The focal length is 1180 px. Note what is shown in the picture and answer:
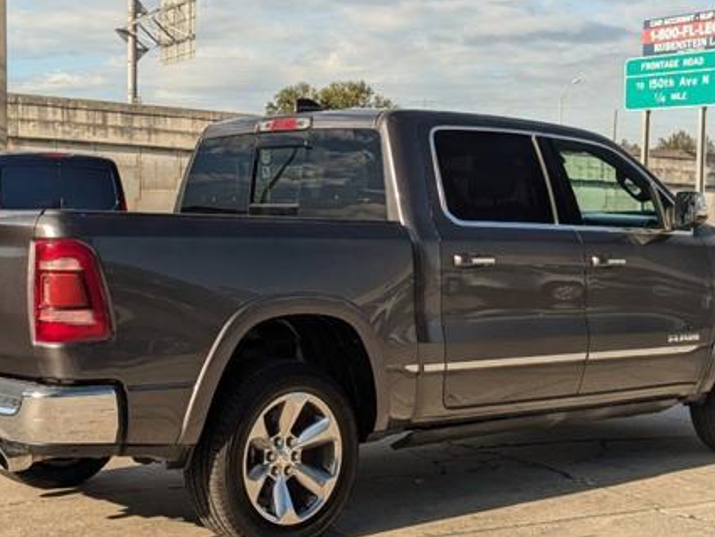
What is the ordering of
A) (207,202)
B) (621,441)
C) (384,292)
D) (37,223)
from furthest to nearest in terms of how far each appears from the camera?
(621,441)
(207,202)
(384,292)
(37,223)

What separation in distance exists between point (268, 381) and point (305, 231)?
68 cm

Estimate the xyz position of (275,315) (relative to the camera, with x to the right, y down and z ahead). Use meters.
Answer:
(-0.35, 0.20, 5.06)

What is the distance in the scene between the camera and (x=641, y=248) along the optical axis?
263 inches

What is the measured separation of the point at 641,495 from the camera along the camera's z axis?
254 inches

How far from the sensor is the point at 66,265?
449cm

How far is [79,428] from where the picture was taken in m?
4.53

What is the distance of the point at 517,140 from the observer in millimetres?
6325

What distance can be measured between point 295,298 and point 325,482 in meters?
0.86

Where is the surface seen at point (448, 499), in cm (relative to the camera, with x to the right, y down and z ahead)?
(48, 122, 627)

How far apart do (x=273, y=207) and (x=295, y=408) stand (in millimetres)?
1307

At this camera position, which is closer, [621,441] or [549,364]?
[549,364]

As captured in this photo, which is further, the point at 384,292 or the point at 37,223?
the point at 384,292

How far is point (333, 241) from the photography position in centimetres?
528

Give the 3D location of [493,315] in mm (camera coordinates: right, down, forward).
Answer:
(673, 233, 5857)

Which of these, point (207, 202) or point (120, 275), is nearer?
point (120, 275)

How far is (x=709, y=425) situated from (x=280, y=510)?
3444 millimetres

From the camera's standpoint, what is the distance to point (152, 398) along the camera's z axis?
470cm

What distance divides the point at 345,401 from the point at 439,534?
2.63 feet

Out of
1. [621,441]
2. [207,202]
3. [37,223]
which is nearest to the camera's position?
[37,223]

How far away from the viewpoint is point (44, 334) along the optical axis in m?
4.51

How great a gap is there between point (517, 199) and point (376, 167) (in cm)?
88

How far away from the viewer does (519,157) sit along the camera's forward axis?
6.30 m
